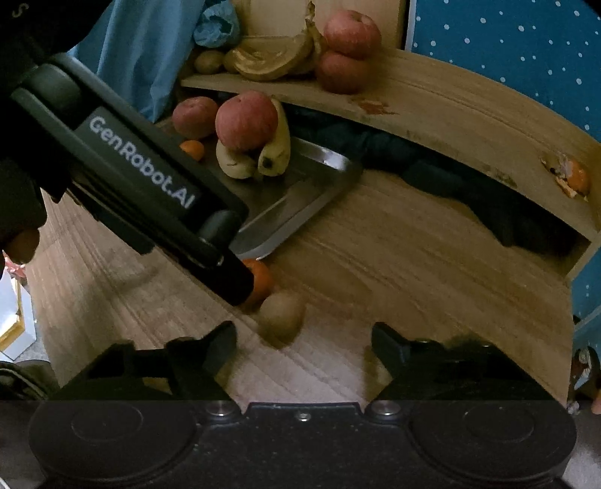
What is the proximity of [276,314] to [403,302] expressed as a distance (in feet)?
0.308

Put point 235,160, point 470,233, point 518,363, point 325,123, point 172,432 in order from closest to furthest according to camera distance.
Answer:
1. point 172,432
2. point 518,363
3. point 470,233
4. point 235,160
5. point 325,123

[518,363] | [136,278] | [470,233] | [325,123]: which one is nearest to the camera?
[518,363]

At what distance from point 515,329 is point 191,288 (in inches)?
10.10

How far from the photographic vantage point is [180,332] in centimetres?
17.3

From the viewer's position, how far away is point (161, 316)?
18.1 centimetres

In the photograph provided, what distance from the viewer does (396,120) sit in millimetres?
260

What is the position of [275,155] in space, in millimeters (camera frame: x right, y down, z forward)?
(-27, -99, 252)

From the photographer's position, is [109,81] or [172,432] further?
[109,81]

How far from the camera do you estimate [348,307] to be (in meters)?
0.190

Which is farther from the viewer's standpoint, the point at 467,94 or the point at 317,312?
the point at 467,94

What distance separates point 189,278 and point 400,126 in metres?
0.245

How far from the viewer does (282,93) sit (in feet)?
1.040

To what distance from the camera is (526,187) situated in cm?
19.7

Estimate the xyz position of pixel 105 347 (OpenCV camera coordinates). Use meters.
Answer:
(-0.144, 0.063, 0.159)

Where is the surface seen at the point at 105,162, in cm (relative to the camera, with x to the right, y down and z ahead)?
(-4.3, -2.1, 4.7)

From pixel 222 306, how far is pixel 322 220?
0.116 m

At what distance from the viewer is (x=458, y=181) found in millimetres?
256

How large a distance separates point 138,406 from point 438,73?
399 millimetres

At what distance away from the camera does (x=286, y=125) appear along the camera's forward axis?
0.975ft

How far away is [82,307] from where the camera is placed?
0.178 metres

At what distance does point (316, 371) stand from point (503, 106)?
350 mm

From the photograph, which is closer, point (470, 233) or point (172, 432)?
point (172, 432)
